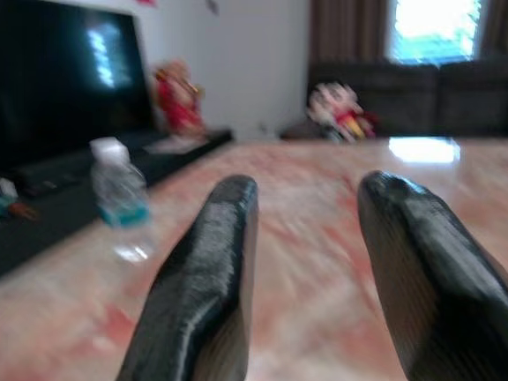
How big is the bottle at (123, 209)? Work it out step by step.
Real size ≈ 14.8 cm
Endpoints: (112, 138), (132, 262)
Size in the image = √((132 - 112)² + (262 - 138)²) = 126 px
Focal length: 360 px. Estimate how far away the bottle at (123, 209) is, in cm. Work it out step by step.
Depth = focal length · real size / size in the image = 360 · 14.8 / 126 = 42.3 cm
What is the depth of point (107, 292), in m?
0.381
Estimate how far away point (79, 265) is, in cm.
43.9
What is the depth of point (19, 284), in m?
0.408
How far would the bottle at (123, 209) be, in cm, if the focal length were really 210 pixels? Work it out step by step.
Depth = focal length · real size / size in the image = 210 · 14.8 / 126 = 24.7 cm
